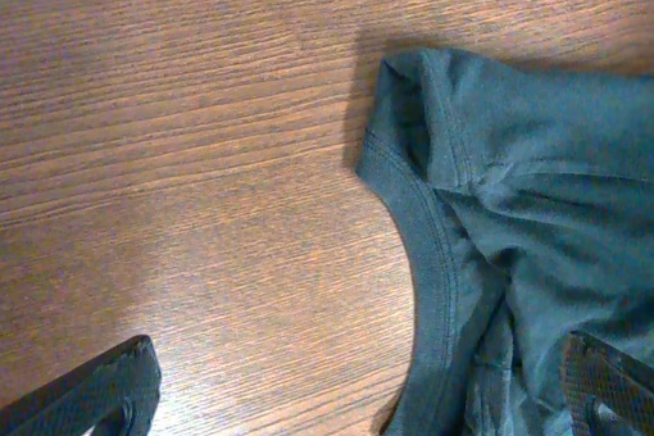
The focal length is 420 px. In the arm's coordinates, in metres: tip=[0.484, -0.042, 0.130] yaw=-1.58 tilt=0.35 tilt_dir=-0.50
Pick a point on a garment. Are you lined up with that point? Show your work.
Garment: at (571, 184)
Going straight down, the gripper lands at: (320, 232)
Error right in the image ≈ 0.151 m
Error up in the image ≈ 0.025 m
Image right, in the arm's axes = (cos(yaw), sin(yaw)) = (cos(-1.58), sin(-1.58)) = (-0.009, -1.000)
Image up, in the arm's axes = (-sin(yaw), cos(yaw)) = (1.000, -0.009)
Move = error right · image right + error up · image up = 0.151 · (-0.009, -1.000) + 0.025 · (1.000, -0.009) = (0.024, -0.151) m
Goal = tip + move = (0.484, -0.042) + (0.024, -0.151) = (0.508, -0.193) m
Distance to move = √(0.024² + (-0.151)²) = 0.153 m
Lined up (within 0.02 m)? 0.153 ≥ 0.02, so no
